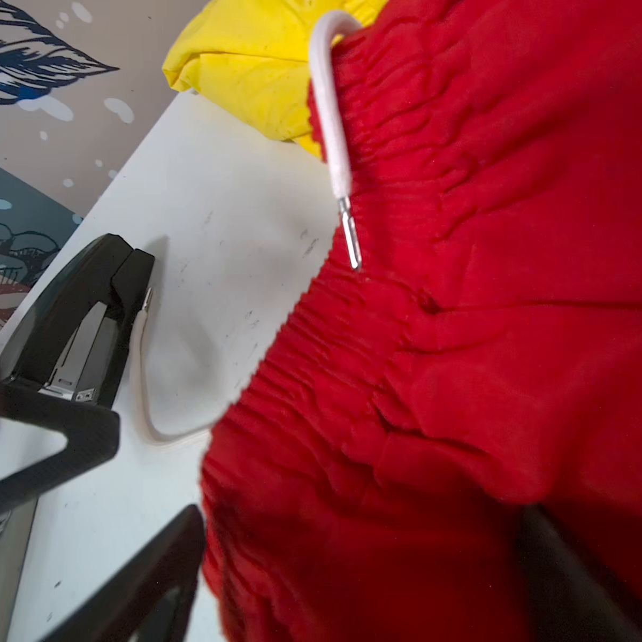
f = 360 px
> Robot, is the cloth at [239, 52] under 20 inches from your finger tips? Format: JSON
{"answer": true}
> Tell me the horizontal and vertical moves to align the end effector with the white drawstring at [336, 23]. Measure in inches. A rough figure will do. Format: JSON Use signs: + is right and down.
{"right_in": 0, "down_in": -4}
> Would a 1 inch advance of the TCP along its approach vector fall short of the white drawstring at [336, 23]? Format: JSON
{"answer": true}
